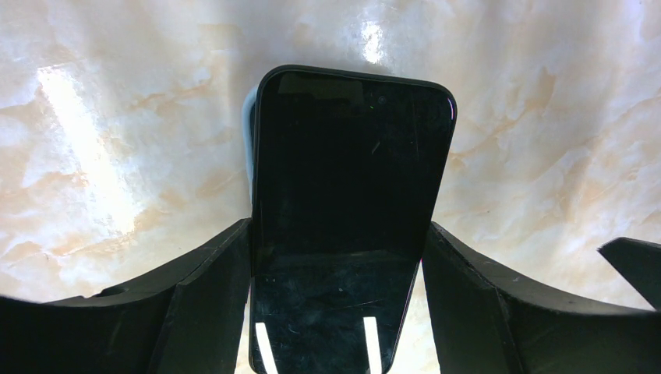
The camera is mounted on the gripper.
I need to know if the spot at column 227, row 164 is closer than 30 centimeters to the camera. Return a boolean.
true

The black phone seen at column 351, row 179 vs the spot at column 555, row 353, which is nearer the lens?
It's the spot at column 555, row 353.

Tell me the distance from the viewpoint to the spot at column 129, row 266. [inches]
Estimated at 6.1 inches.

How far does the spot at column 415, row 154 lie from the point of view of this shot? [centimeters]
12.7 centimeters, roughly.

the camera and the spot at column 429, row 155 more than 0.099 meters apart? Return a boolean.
true

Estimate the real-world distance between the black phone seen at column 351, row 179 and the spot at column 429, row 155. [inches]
I'd say 1.2 inches.

